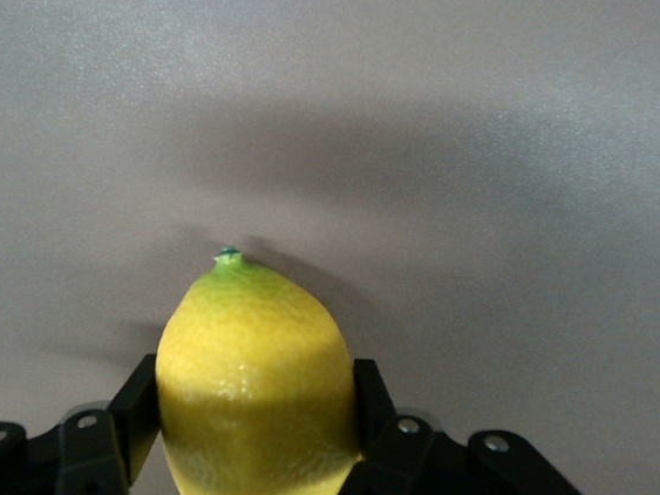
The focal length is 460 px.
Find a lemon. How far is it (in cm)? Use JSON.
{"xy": [254, 368], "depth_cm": 11.7}
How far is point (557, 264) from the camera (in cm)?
16.4
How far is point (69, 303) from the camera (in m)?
0.17
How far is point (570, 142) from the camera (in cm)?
15.3
